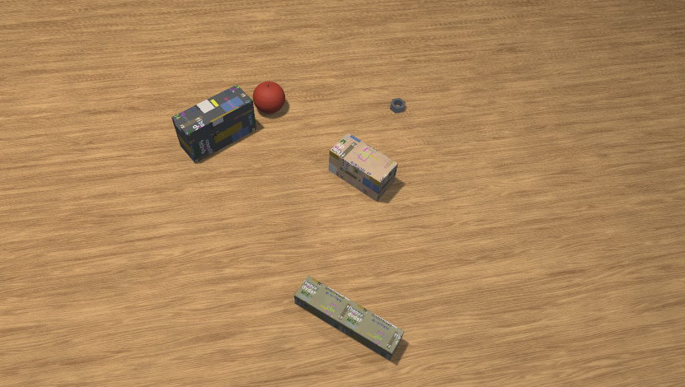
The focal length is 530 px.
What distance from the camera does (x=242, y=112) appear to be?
1133mm

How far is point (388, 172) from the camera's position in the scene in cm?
106.9

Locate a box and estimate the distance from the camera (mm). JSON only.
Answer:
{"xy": [362, 166], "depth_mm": 1073}

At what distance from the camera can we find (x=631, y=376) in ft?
3.045

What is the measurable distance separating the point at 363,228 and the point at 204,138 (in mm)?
385

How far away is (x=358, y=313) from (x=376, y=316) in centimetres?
3.2

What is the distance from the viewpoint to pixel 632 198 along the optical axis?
1153mm

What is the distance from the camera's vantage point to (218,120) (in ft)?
3.608

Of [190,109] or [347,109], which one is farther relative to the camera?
[347,109]

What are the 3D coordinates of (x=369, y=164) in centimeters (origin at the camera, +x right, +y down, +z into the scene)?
(5.6, -6.0, 107.8)

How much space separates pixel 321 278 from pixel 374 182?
0.727ft

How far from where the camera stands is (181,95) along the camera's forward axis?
1255 millimetres

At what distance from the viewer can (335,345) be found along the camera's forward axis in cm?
93.2

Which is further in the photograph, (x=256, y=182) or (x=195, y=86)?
(x=195, y=86)

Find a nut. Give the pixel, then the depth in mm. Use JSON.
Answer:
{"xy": [397, 102], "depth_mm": 1268}

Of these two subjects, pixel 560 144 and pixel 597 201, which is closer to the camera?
pixel 597 201

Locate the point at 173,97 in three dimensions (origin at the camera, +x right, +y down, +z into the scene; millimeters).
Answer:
(-402, -228, 1250)

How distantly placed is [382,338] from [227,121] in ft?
1.818

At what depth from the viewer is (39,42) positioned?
1.333m
